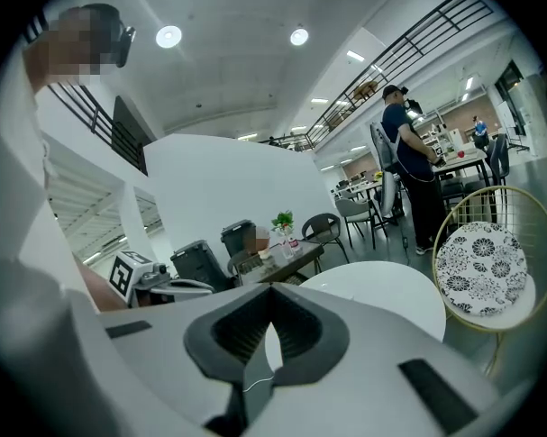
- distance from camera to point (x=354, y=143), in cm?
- Approx. 505.1 cm
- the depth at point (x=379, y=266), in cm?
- Approx. 40.2 cm
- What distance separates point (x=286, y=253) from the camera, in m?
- Approx. 0.941 m
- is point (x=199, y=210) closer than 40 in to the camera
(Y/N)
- N
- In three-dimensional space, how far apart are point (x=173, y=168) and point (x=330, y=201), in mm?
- Approx. 3872 mm
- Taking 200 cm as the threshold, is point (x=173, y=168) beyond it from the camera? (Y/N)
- Y
